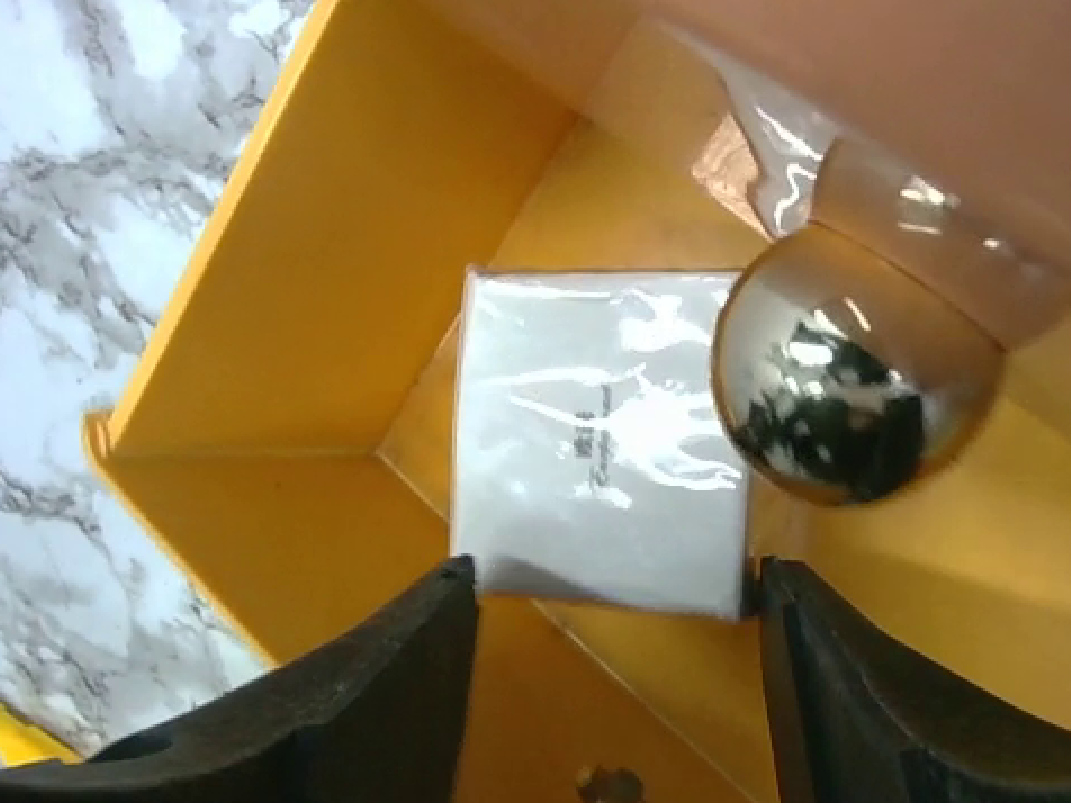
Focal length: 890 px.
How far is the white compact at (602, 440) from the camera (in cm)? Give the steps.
True size ≈ 5.4 cm
Endpoints: (598, 602), (608, 274)
Apparent size = √((608 - 598)² + (602 - 274)²) = 328 px
Distance = focal length × true size / apparent size = 890 × 5.4 / 328 = 14.7 cm
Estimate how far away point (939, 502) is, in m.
0.17
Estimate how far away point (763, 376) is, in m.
0.10
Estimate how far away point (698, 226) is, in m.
0.19
